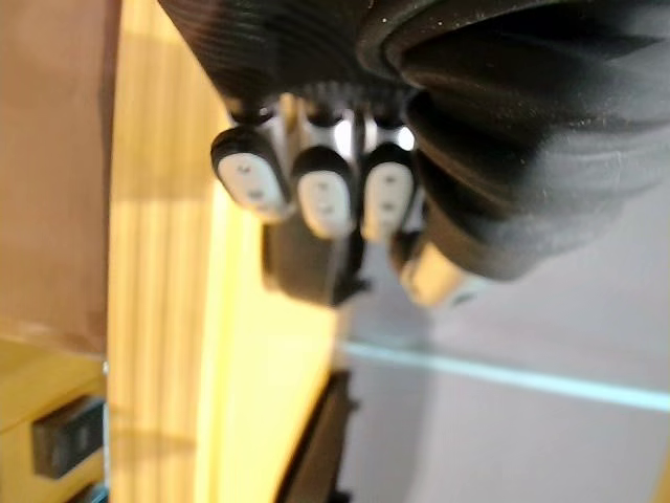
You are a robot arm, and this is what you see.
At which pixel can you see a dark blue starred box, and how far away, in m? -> not found
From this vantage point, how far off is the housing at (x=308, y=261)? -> ~0.173 metres
